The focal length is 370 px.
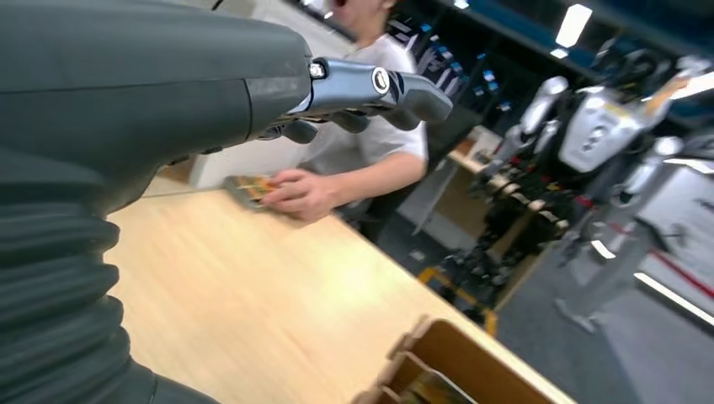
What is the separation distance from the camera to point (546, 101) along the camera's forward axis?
74.08 inches
